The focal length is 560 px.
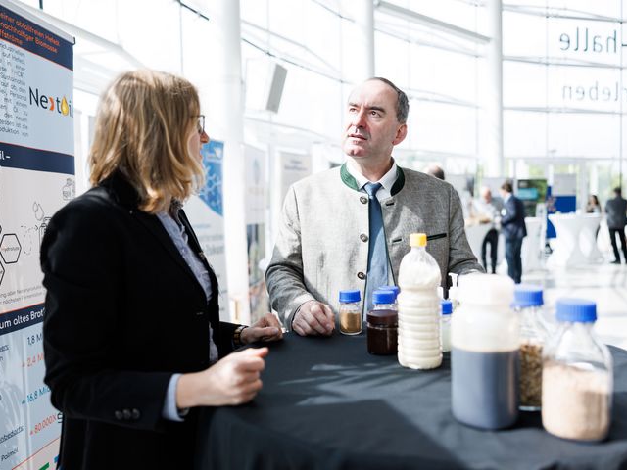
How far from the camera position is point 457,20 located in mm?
13481

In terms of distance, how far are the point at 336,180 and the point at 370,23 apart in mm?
7938

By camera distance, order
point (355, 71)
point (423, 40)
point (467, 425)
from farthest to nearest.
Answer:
point (423, 40) → point (355, 71) → point (467, 425)

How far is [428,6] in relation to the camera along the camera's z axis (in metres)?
12.7

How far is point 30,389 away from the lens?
81.7 inches

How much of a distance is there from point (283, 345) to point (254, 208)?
12.2ft

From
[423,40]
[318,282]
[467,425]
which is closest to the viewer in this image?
[467,425]

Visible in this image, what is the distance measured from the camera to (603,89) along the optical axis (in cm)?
1544

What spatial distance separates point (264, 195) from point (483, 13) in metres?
11.1

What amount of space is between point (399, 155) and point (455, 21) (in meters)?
3.79

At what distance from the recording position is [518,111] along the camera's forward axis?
582 inches

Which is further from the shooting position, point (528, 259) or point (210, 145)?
point (528, 259)

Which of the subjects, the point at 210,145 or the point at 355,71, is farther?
the point at 355,71

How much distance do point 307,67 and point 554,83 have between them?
870 centimetres

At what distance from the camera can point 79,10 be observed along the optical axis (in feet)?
14.1

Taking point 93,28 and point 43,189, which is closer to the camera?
point 43,189

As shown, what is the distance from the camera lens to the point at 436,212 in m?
2.13

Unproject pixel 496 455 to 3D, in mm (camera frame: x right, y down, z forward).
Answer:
(268, 325, 831)

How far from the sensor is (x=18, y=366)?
2.01 meters

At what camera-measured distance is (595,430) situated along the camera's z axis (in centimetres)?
86

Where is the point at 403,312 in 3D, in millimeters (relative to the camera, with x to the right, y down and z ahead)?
(194, 169, 1220)

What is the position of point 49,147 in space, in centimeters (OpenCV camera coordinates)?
(-108, -36, 228)

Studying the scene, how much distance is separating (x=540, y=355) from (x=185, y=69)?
17.6 ft
